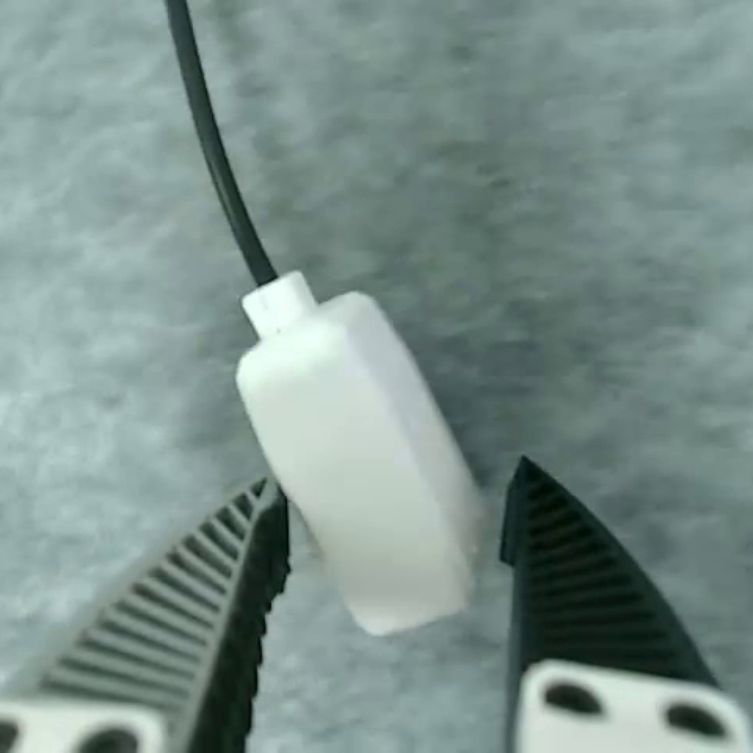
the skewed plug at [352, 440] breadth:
1.1 inches
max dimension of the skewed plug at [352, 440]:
2.3 inches
